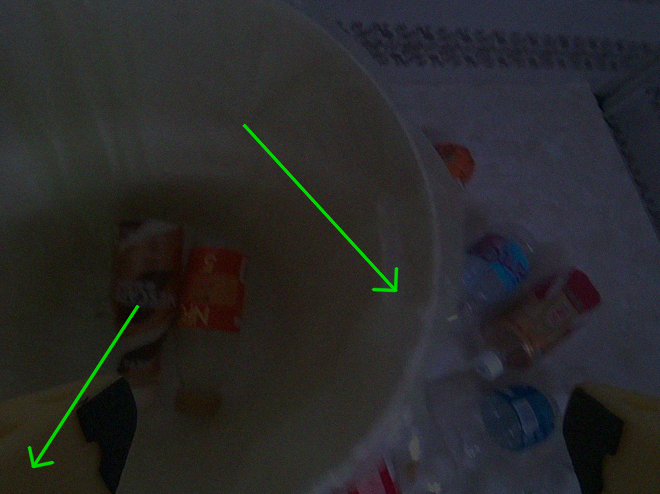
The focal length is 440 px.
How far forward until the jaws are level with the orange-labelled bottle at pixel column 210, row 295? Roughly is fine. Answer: 10 inches.
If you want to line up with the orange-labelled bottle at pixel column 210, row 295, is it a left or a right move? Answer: Left.
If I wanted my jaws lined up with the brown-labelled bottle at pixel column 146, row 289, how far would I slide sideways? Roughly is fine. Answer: 7 inches left.
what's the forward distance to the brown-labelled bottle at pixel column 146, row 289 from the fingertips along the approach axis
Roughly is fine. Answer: 10 inches.
